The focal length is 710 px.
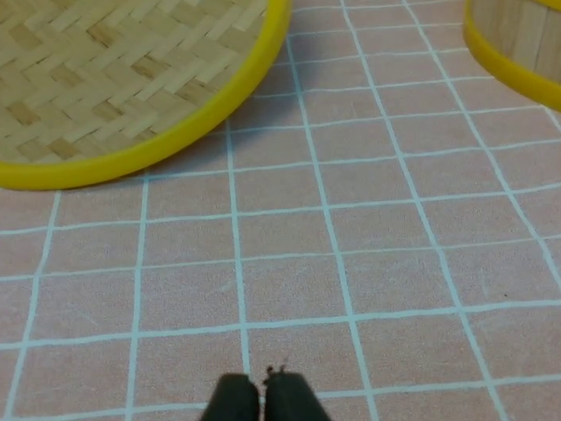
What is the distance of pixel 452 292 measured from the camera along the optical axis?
0.322 metres

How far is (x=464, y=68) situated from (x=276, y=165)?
0.527ft

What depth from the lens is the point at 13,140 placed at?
15.84 inches

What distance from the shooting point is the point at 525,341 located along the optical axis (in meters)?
0.300

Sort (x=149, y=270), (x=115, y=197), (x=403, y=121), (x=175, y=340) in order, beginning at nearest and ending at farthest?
(x=175, y=340) → (x=149, y=270) → (x=115, y=197) → (x=403, y=121)

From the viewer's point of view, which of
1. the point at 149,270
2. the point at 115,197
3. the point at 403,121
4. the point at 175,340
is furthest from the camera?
the point at 403,121

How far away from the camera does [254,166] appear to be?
1.305 feet

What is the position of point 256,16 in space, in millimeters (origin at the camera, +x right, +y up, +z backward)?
(-15, 116, -431)

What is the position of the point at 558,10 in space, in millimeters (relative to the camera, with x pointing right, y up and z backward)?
(154, 111, -412)

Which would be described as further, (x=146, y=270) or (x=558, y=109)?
(x=558, y=109)

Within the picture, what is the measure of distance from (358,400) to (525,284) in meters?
0.102

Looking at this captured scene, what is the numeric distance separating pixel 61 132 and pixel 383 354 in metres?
0.228

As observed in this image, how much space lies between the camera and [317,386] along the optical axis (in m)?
0.283

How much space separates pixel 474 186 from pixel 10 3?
1.060ft

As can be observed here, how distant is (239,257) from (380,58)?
214 millimetres

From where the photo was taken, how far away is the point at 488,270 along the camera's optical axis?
33.3 centimetres

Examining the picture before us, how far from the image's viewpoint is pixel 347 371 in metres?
0.288

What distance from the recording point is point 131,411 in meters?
0.273

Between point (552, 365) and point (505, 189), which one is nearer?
point (552, 365)

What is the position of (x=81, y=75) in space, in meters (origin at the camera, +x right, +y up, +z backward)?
(-0.123, 0.083, -0.439)

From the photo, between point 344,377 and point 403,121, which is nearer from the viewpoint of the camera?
point 344,377

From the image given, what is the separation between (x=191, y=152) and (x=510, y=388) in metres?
0.216

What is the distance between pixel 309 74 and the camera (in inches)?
18.76
